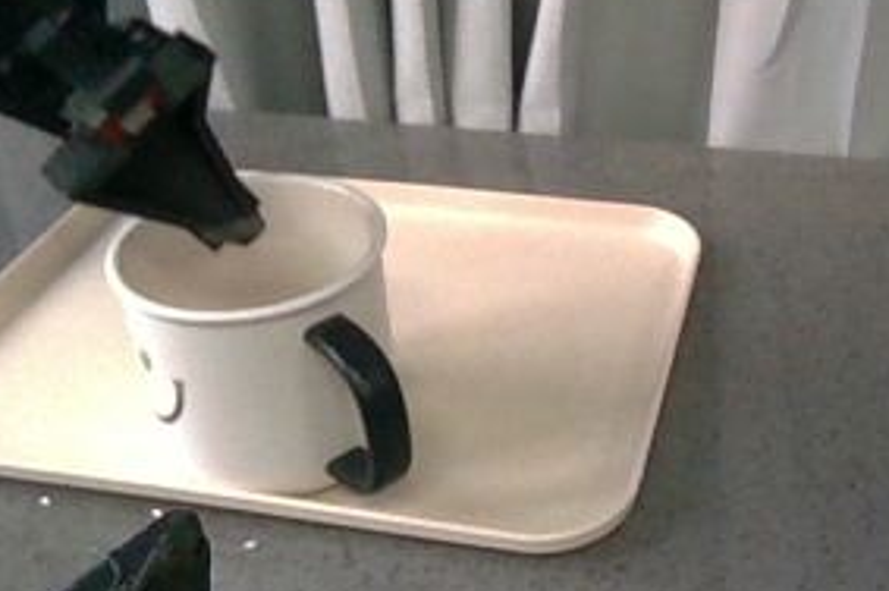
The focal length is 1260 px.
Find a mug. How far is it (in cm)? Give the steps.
Pixel: (259, 337)
Opposite edges: (140, 356), (386, 327)
Apparent span = √((386 − 140)² + (356 − 327)²) = 248 px
Actual span ≈ 8.1 cm
Depth = focal length × actual span ÷ apparent span = 1260 × 8.1 ÷ 248 = 41.2 cm
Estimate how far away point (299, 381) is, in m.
0.42
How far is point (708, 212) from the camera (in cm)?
63.2
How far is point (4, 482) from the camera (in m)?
0.46
